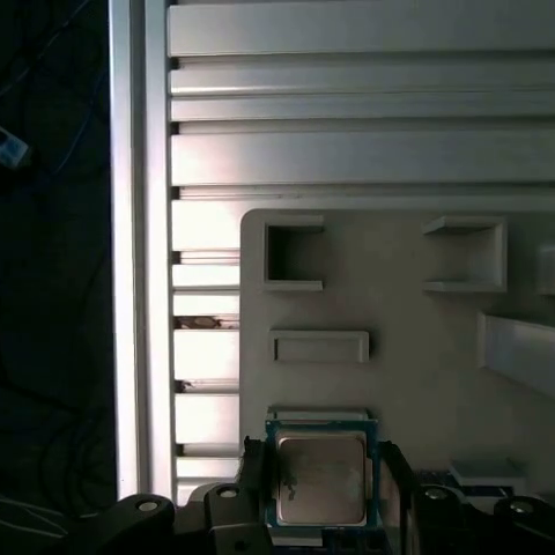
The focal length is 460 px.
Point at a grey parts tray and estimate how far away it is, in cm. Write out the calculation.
Position in the image: (361, 334)
Edges: (419, 467), (425, 213)
Span in the image = √((425 - 419)² + (467 - 213)²) = 254 px
Real span ≈ 15.2 cm
Depth = focal length · real span / span in the image = 460 · 15.2 / 254 = 27.5 cm
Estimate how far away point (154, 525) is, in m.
0.10
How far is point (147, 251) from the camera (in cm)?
28.2
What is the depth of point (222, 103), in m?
0.28
